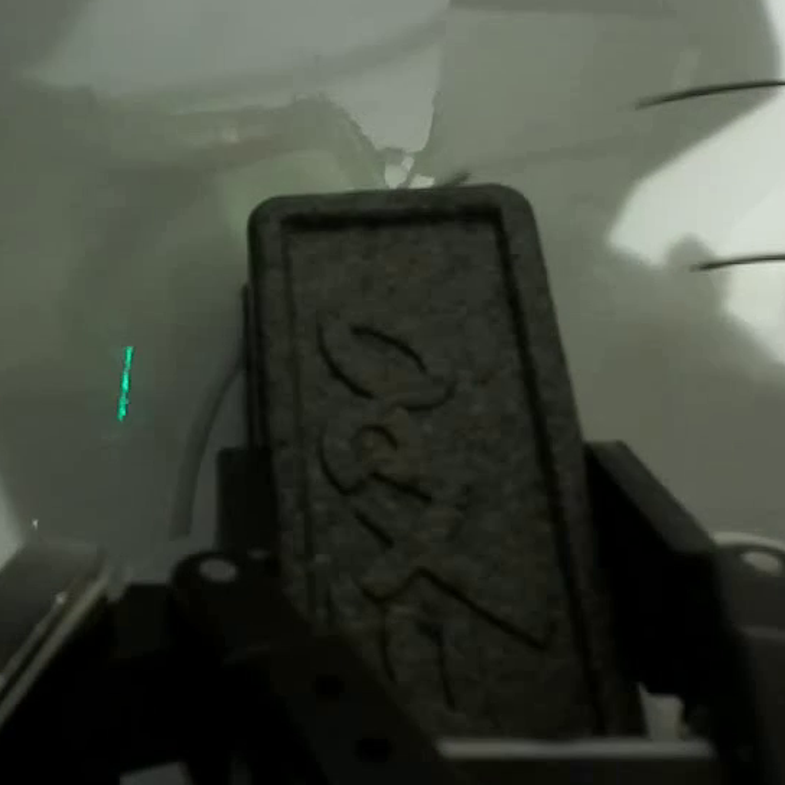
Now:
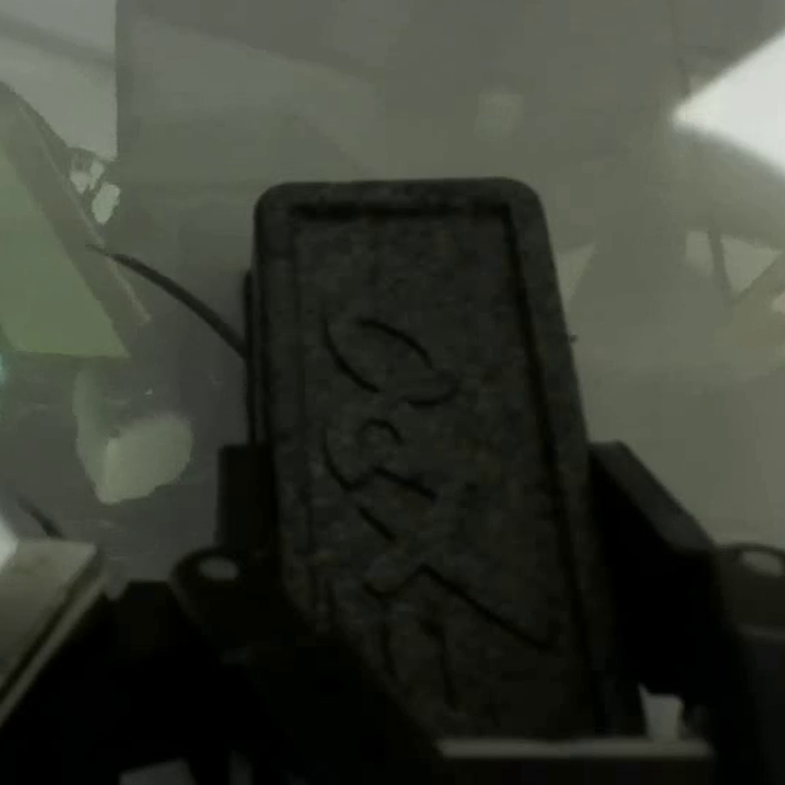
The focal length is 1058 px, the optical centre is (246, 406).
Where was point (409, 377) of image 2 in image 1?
moved
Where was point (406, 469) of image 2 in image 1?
moved
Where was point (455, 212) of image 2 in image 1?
moved
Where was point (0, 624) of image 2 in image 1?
on the gripper
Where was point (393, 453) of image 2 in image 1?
moved
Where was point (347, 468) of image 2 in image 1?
moved
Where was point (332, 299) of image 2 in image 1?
moved
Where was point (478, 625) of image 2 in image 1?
moved
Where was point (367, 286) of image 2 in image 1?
moved
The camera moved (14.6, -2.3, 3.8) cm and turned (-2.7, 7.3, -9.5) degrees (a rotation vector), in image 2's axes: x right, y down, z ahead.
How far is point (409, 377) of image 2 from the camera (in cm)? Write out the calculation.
Same point in image 1: it moved, so can't triangulate
Estimated depth ≈ 16.2 cm
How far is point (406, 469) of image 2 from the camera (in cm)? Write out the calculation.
Same point in image 1: it moved, so can't triangulate
Estimated depth ≈ 15.4 cm
